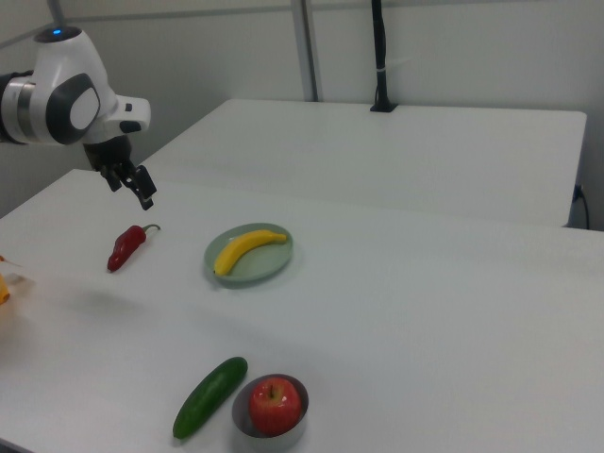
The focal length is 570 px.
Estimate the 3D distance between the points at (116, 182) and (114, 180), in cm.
0.7
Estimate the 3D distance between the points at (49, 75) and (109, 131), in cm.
14.6
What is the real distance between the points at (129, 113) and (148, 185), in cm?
14.3
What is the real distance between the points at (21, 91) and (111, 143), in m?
0.182
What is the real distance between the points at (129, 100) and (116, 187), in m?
0.216
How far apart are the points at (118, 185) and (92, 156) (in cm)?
14.4
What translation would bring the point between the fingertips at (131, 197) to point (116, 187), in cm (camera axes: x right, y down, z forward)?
-3.4, -2.1, 1.6
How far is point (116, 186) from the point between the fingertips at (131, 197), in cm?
4.4
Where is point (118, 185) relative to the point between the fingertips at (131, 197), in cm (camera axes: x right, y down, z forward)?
-3.1, -2.5, 1.8
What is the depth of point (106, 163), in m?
0.991
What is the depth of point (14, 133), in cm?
82.9
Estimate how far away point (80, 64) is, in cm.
84.9
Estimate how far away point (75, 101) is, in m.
0.818
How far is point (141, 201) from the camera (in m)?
1.059
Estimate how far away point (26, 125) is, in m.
0.813
